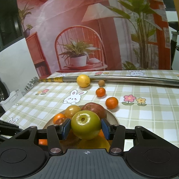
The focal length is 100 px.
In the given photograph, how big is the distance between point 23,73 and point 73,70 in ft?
3.019

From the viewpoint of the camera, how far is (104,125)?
122mm

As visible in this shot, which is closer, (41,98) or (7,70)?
(41,98)

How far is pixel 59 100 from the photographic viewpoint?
0.398 metres

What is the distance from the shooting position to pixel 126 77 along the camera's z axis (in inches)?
15.17

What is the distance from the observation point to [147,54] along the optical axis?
0.601 meters

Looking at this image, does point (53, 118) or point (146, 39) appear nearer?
point (53, 118)

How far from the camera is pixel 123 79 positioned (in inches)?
15.35

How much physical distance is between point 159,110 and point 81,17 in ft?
2.358

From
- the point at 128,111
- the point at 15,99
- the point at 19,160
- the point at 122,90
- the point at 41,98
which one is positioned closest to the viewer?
the point at 19,160

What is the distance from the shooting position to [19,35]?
1276 mm

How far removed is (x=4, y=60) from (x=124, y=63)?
1577 millimetres

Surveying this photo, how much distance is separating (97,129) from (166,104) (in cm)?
24.7

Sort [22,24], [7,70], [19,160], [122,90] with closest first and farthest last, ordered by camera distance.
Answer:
[19,160] < [122,90] < [22,24] < [7,70]

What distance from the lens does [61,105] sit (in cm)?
36.7

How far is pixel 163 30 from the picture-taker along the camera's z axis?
18.43 inches

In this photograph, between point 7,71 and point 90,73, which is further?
point 7,71

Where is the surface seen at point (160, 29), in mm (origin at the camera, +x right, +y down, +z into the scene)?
(466, -407, 473)

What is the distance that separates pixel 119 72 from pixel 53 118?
0.396 meters

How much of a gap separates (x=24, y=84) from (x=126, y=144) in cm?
157.5

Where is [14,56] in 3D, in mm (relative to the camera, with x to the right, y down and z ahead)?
(-1075, -506, 1141)

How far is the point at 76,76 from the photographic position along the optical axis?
505mm

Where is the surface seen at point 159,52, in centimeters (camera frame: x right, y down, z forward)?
(47.7, -26.3, 55.4)
